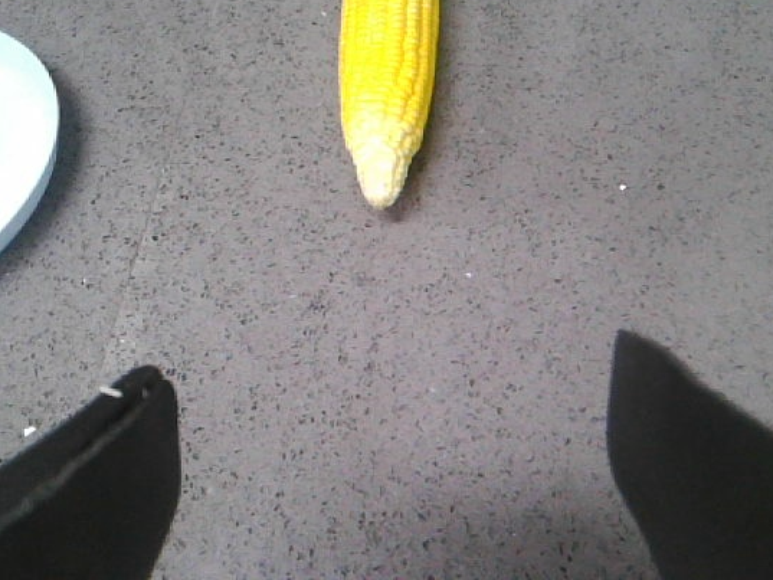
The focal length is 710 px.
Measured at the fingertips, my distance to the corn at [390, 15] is 256 mm.
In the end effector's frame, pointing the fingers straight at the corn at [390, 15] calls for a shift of 2 mm to the left and 43 mm up.
